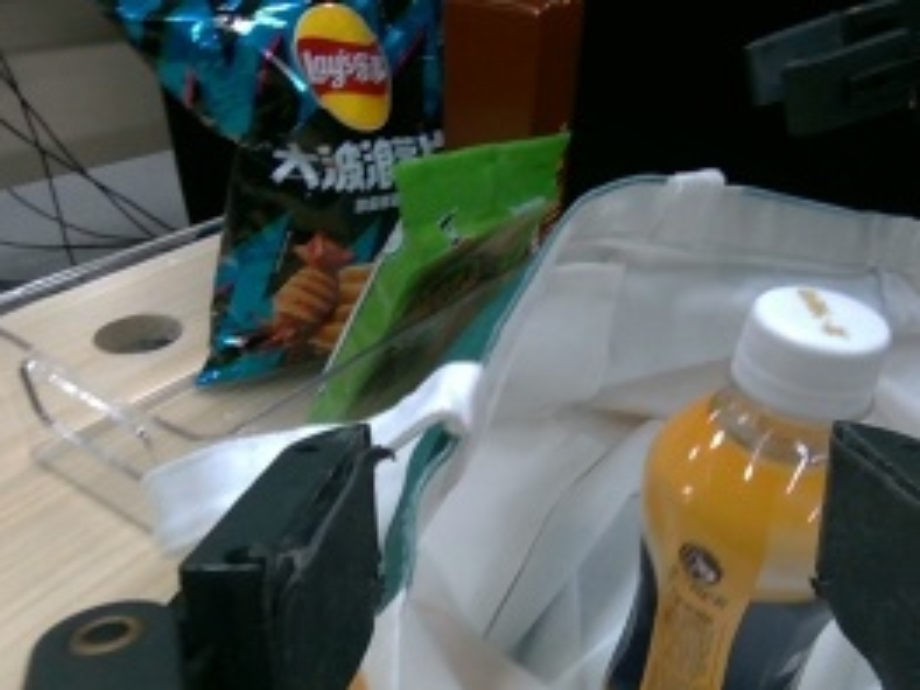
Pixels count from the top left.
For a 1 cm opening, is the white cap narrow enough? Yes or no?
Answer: No.
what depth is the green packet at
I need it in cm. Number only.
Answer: 30.5
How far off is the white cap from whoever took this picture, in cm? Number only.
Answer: 15.3
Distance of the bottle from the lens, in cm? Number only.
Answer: 17.9
